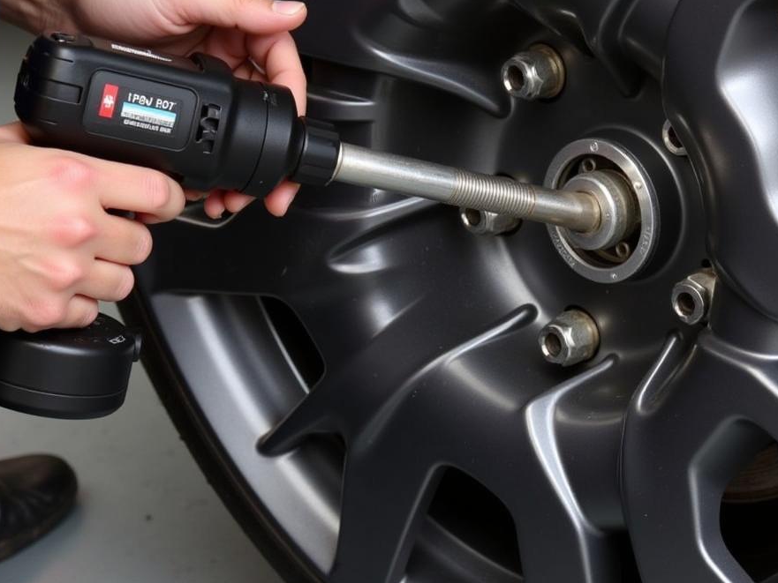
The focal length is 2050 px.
At what distance from the camera does the lug nut at (535, 74) appear?
132 centimetres

How far does the camera sit from the spot at (677, 190)?
128 centimetres

what is distance of the wheel spoke at (558, 569) to the camera
132 centimetres

Distance of the metal extension shaft at (467, 188) from the lens?
128 centimetres

What's the straight distance from the metal extension shaft at (467, 188) over to the impact wrench at (198, 155)?
17 centimetres

Which is further off, the spot at (291, 556) or the impact wrench at (198, 155)?
the spot at (291, 556)

